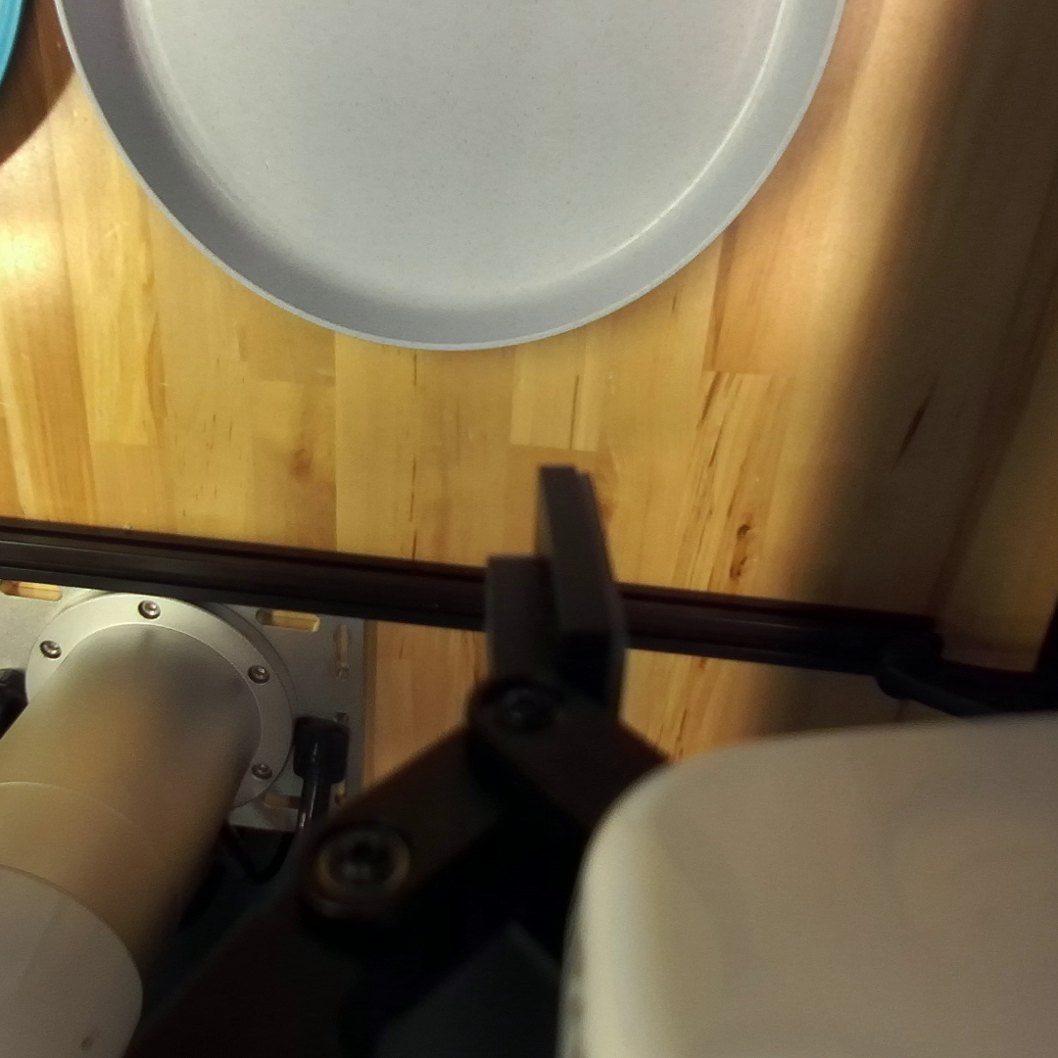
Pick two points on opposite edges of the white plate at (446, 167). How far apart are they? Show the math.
Actual span ≈ 21.3 cm
Edge pixels: (140, 174), (766, 174)
Apparent span = 766 − 140 = 626 px
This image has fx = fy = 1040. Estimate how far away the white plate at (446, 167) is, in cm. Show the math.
Distance from the camera = focal length × actual span / apparent span = 1040 × 21.3 / 626 = 35.4 cm
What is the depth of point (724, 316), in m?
0.384
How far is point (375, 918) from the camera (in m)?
0.089
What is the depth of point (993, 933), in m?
0.064
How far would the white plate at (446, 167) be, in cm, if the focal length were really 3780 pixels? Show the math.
Distance from the camera = focal length × actual span / apparent span = 3780 × 21.3 / 626 = 128.6 cm
